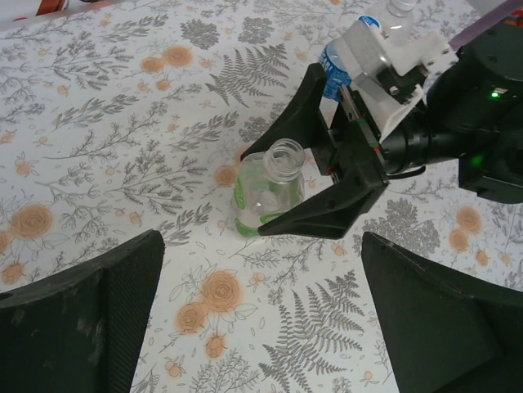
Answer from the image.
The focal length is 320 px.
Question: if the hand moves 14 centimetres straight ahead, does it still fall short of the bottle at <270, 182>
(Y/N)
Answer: N.

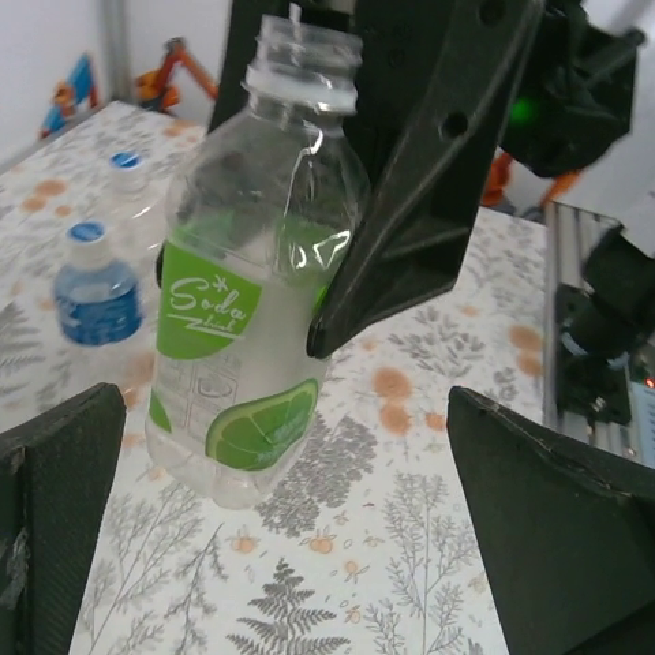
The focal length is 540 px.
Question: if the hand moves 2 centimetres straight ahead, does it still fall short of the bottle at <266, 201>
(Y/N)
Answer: Y.

